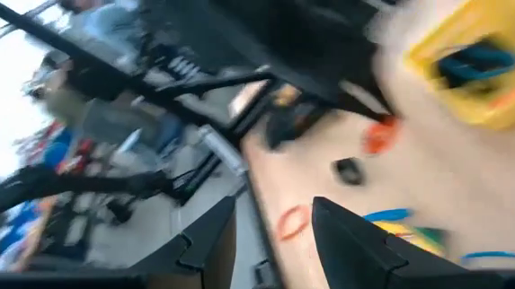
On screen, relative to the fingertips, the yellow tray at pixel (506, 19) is higher.
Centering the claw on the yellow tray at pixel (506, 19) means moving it 28.8cm to the right and 9.1cm up.
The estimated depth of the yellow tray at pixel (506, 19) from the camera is 33.9cm.
